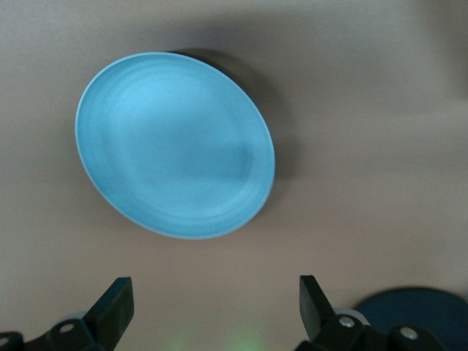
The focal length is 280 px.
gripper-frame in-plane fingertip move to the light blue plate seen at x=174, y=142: Left 5.2 cm, up 7.9 cm.
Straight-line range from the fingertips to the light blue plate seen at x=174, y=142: 17.2 cm.
